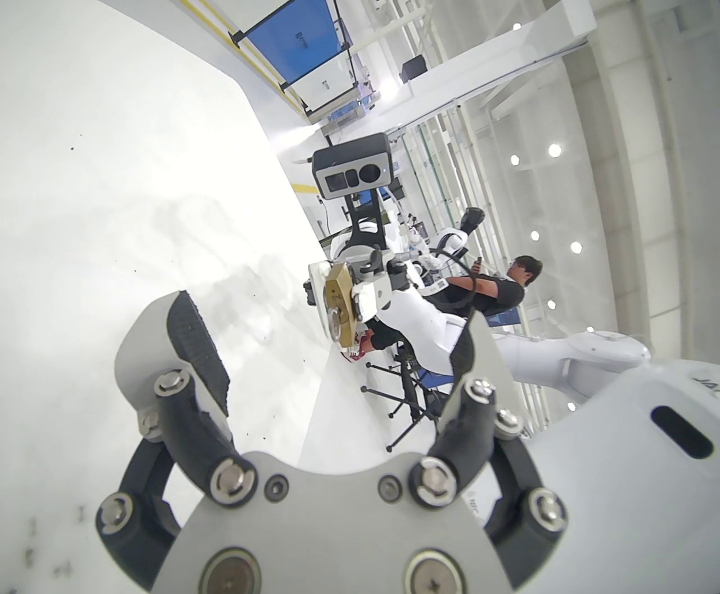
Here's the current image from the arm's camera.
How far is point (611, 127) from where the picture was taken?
272.6 cm
